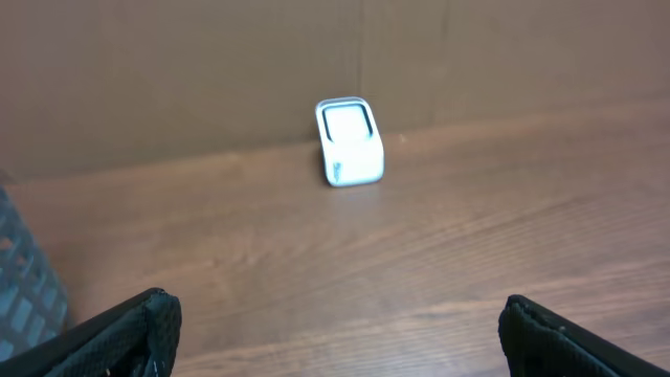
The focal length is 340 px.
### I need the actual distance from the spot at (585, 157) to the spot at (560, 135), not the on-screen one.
0.076 m

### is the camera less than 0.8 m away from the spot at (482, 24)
yep

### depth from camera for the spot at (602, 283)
0.382 m

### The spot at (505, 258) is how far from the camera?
0.414 m

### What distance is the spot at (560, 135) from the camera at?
0.631 m

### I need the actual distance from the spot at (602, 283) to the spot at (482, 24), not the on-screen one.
0.439 m

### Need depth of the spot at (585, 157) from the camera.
0.572 m

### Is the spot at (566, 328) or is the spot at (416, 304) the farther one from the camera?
the spot at (416, 304)

